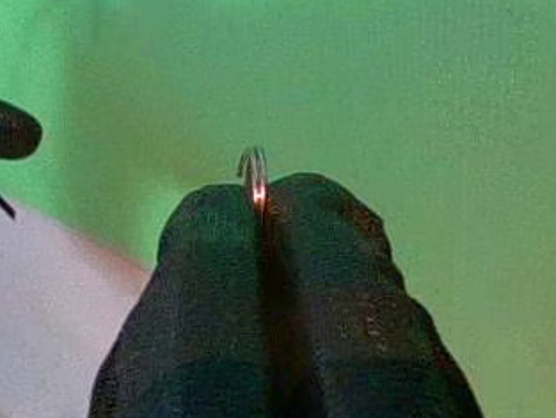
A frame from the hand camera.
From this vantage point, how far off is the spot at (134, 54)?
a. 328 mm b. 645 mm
a
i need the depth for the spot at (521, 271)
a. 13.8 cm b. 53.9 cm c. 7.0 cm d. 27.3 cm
d
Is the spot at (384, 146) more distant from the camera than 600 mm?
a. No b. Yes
a
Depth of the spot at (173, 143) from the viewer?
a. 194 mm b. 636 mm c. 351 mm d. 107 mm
c
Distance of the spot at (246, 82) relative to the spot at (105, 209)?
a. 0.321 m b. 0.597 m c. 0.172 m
c
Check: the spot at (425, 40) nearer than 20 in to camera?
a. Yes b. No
a
